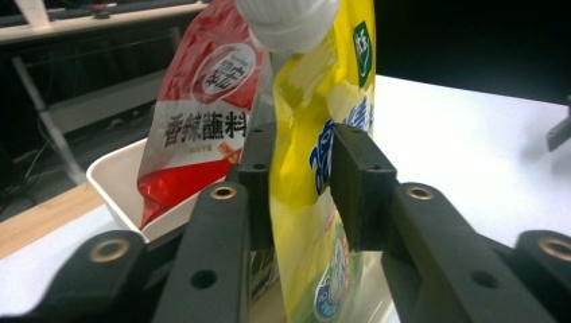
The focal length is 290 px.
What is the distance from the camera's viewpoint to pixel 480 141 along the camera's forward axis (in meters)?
0.419

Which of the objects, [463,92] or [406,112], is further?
[463,92]

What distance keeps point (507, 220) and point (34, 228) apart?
0.511 metres

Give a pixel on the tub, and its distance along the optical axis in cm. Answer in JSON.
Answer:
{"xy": [113, 178], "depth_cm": 24.0}

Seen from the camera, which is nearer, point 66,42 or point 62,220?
point 62,220

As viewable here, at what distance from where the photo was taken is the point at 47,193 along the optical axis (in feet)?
4.505

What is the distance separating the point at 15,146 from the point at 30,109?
0.752 ft

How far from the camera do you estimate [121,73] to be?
1.628m

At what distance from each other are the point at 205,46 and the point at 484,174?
0.348 m

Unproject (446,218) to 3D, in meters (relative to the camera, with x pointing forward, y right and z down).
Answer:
(0.066, 0.037, 0.013)

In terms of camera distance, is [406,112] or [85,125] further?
[85,125]

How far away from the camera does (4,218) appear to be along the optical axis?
1237mm

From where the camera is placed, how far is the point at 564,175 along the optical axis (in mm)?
349

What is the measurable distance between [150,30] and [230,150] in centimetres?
100.5

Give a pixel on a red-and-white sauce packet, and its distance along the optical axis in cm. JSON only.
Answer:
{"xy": [194, 115], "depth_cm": 24.8}

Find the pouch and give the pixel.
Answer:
[306,121]

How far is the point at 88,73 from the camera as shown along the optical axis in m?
1.480

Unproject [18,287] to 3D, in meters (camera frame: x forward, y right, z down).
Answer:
(0.249, -0.229, 0.107)

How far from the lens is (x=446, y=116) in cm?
49.2

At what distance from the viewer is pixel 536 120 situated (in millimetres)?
471
